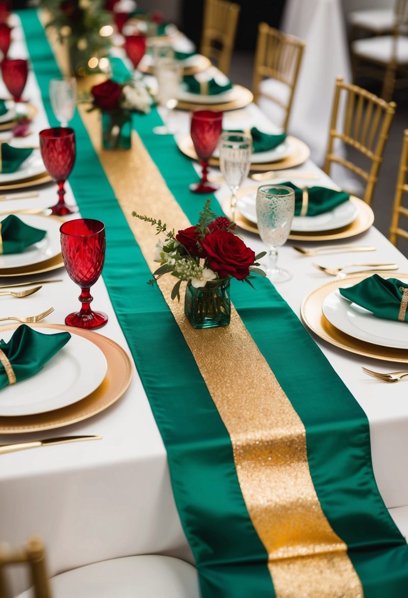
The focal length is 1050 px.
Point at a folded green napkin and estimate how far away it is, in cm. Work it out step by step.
Position in the image: (318, 199)
Edge pixels: (279, 184), (346, 200)
Apparent size = √((346 - 279)² + (200 - 184)²) = 69 px
Actual size ≈ 14.9 cm
Depth = focal length × actual size / apparent size = 1050 × 14.9 / 69 = 226.7 cm
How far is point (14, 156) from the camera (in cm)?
249.6
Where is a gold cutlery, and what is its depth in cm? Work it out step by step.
Position in the image: (350, 265)
Edge pixels: (312, 265), (397, 266)
Apparent size = √((397 - 312)² + (266 - 265)²) = 85 px
Actual size ≈ 16.9 cm
Depth = focal length × actual size / apparent size = 1050 × 16.9 / 85 = 208.8 cm
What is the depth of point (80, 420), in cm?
164.8
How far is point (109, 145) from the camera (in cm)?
273.8
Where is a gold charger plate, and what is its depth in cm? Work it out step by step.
Position in the image: (316, 236)
Edge pixels: (224, 212), (370, 225)
Apparent size = √((370 - 224)² + (225 - 212)²) = 147 px
Actual size ≈ 31.1 cm
Depth = focal length × actual size / apparent size = 1050 × 31.1 / 147 = 222.1 cm
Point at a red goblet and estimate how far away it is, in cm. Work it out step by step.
Position in the image: (83, 266)
Edge pixels: (81, 218), (87, 328)
Apparent size = √((87 - 81)² + (328 - 218)²) = 110 px
Actual size ≈ 19.1 cm
Depth = focal length × actual size / apparent size = 1050 × 19.1 / 110 = 182.3 cm
